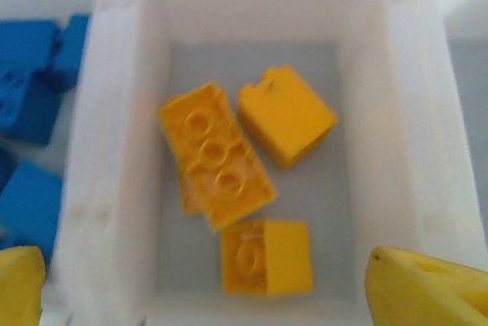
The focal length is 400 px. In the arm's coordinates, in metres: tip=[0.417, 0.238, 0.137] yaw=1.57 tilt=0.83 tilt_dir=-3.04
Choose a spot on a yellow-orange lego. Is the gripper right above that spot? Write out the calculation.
Yellow-orange lego: at (224, 176)
Going straight down, the gripper lands at: (231, 269)
Gap right in the picture ≈ -0.001 m
Gap up in the picture ≈ 0.040 m
Picture right, in the arm's axes = (cos(yaw), sin(yaw)) = (cos(1.57), sin(1.57)) = (0.001, 1.000)
Picture up, in the arm's axes = (-sin(yaw), cos(yaw)) = (-1.000, 0.001)
Move = gap right × picture right + gap up × picture up = -0.001 × (0.001, 1.000) + 0.040 × (-1.000, 0.001) = (-0.040, -0.001) m
Goal = tip + move = (0.417, 0.238) + (-0.040, -0.001) = (0.377, 0.237) m
Distance to move = √((-0.040)² + (-0.001)²) = 0.040 m
Lined up (within 0.02 m)? 0.040 ≥ 0.02, so no
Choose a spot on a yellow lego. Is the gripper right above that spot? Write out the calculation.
Yellow lego: at (283, 113)
Going straight down, the gripper lands at: (231, 269)
Gap right in the picture ≈ 0.028 m
Gap up in the picture ≈ 0.070 m
Picture right, in the arm's axes = (cos(yaw), sin(yaw)) = (cos(1.57), sin(1.57)) = (0.001, 1.000)
Picture up, in the arm's axes = (-sin(yaw), cos(yaw)) = (-1.000, 0.001)
Move = gap right × picture right + gap up × picture up = 0.028 × (0.001, 1.000) + 0.070 × (-1.000, 0.001) = (-0.070, 0.028) m
Goal = tip + move = (0.417, 0.238) + (-0.070, 0.028) = (0.347, 0.266) m
Distance to move = √((-0.070)² + 0.028²) = 0.075 m
Lined up (within 0.02 m)? 0.075 ≥ 0.02, so no
